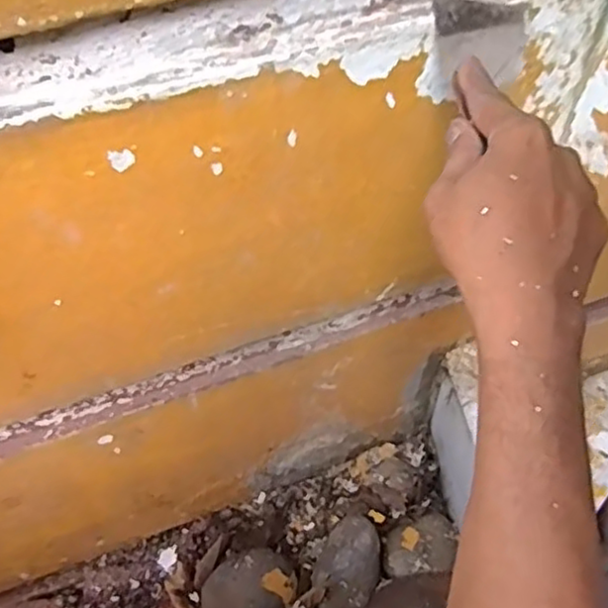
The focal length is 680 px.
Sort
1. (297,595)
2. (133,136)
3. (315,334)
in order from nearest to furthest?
1. (133,136)
2. (315,334)
3. (297,595)

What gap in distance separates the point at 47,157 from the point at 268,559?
48.9 centimetres

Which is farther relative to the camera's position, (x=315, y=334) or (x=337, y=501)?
(x=337, y=501)

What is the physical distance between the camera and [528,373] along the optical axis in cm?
31.4

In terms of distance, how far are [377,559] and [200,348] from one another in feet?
1.123

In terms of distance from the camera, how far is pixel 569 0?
0.488 meters

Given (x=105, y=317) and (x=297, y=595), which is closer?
(x=105, y=317)

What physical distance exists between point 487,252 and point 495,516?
0.417 feet

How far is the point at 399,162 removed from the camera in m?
0.527

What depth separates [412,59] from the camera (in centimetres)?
46.9

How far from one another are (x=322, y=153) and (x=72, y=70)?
0.170m

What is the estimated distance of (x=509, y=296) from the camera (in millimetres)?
324

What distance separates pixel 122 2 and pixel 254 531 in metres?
0.591

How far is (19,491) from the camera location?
0.627m

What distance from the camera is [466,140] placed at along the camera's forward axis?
404 mm

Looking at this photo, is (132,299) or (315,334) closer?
(132,299)

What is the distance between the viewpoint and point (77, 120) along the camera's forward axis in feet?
1.327

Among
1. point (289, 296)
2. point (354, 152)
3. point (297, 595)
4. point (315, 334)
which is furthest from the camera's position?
point (297, 595)

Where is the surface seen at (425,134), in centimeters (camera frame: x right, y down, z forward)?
(8.8, -12.0, 51.6)

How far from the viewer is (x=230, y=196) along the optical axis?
48.7cm

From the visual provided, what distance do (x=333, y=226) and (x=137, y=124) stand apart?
0.181m

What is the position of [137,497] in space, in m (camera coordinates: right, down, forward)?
(-0.183, 0.213, 0.723)

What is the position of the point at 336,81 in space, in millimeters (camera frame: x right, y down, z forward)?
(20, -138, 456)
